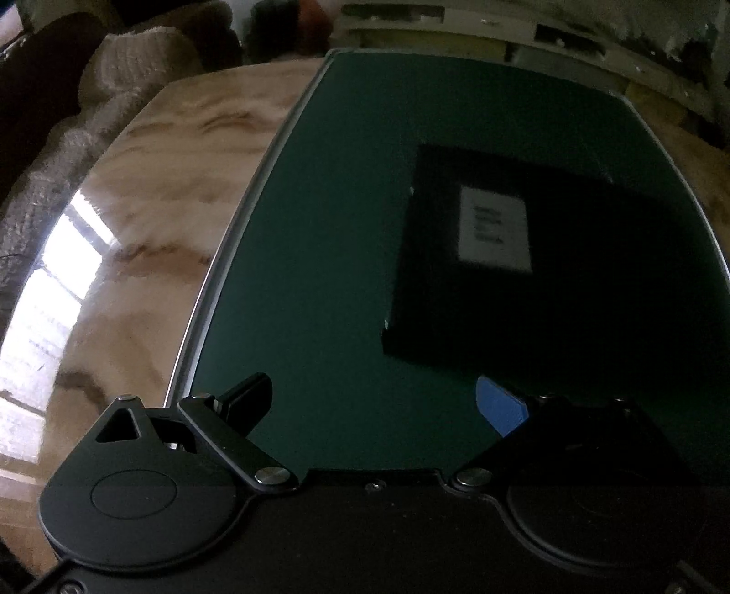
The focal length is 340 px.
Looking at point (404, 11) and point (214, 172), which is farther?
point (404, 11)

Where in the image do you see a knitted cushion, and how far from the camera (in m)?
[123,59], 0.709 m

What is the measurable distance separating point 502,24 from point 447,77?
1.326 metres

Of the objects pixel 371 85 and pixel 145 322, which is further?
pixel 371 85

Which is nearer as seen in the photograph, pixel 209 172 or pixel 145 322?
pixel 145 322

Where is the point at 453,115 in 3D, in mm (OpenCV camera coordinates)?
(97, -212, 360)

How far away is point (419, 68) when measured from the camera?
0.431 metres

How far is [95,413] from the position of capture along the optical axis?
20.6cm

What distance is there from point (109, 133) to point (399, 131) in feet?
2.696

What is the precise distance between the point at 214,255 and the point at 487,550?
0.298 meters

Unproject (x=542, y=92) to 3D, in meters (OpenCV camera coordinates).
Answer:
(0.260, -0.305, 0.406)

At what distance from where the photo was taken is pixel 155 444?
0.204 ft

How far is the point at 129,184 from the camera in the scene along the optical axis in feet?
1.150

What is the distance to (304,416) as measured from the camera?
202 millimetres

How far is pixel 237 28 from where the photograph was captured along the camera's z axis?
4.583 ft

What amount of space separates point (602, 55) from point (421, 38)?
971 mm

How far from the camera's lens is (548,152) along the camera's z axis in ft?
1.073

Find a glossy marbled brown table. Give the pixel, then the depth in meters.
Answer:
[150,219], 0.312 meters

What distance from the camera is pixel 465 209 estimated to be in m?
0.219
